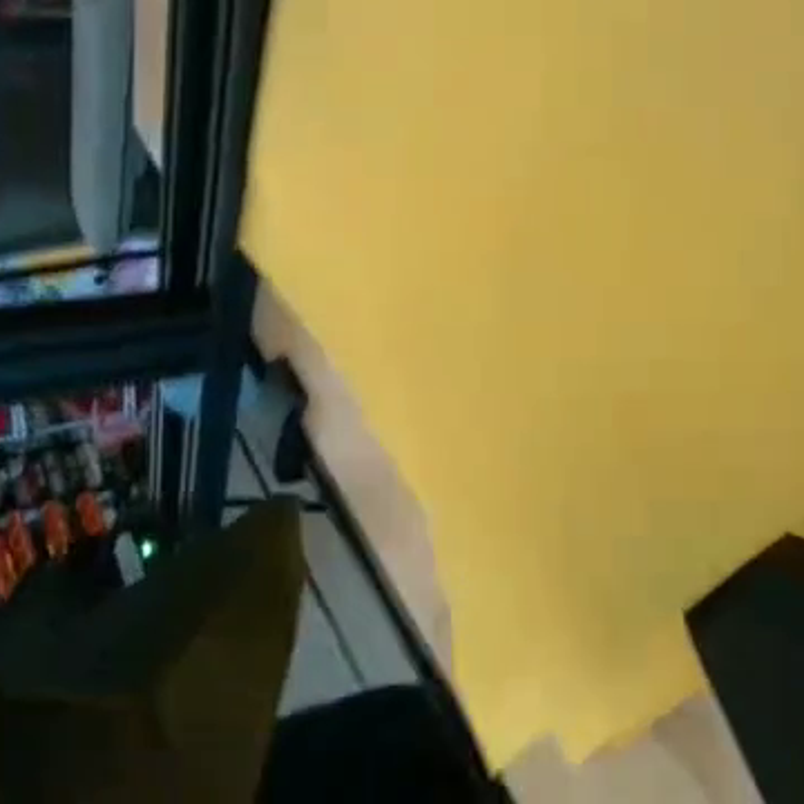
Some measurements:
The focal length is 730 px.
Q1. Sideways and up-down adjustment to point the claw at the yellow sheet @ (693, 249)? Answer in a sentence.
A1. To aim the arm at the yellow sheet, jog it 3.6 cm right and 3.7 cm up.

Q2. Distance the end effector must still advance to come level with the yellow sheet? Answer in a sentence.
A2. Depth-wise, along the approach, the yellow sheet lies in front of the fingers by 3.4 cm.

